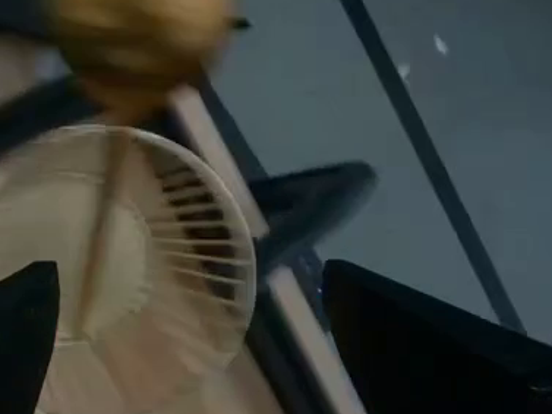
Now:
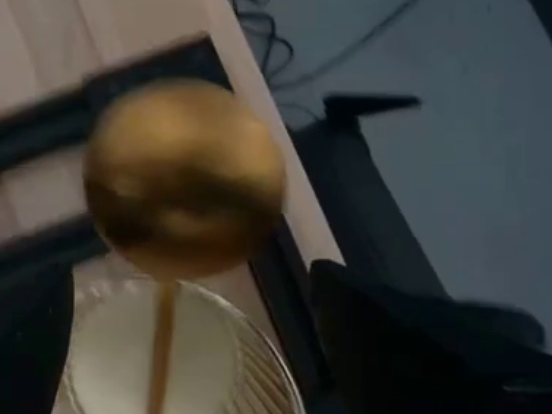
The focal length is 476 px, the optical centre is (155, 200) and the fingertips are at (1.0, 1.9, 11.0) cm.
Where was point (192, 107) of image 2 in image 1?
out of view
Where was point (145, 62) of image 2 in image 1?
out of view
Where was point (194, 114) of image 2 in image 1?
out of view
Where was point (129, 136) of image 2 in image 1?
out of view
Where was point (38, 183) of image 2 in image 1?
out of view
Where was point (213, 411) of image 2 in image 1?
[135, 281]
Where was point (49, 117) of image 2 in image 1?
out of view
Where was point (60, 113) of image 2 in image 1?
out of view
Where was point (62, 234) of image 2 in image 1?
out of view
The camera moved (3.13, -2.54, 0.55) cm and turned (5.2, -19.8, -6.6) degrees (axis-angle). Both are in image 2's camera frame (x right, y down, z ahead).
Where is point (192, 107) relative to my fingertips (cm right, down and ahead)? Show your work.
Match in image 1: out of view, so can't triangulate
Depth by eye ~ 9.1 cm
Right of the camera = (x - centre x) * depth / focal length = (192 - 155) * 9.1 / 476 = 0.7 cm
Down from the camera = (y - centre y) * depth / focal length = (107 - 200) * 9.1 / 476 = -1.8 cm
Offset = (right, down, depth) - fingertips = (0.7, -1.8, 9.1) - (1.0, 1.9, 11.0) = (-0.3, -3.7, -1.9) cm
Between the fingers? no
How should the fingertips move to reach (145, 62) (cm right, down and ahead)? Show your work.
Match in image 1: out of view, so can't triangulate
Depth by eye ~ 20.3 cm
Right of the camera = (x - centre x) * depth / focal length = (145 - 155) * 20.3 / 476 = -0.4 cm
Down from the camera = (y - centre y) * depth / focal length = (62 - 200) * 20.3 / 476 = -5.9 cm
Offset = (right, down, depth) - fingertips = (-0.4, -5.9, 20.3) - (1.0, 1.9, 11.0) = (-1.4, -7.8, 9.3) cm
Between the fingers? no
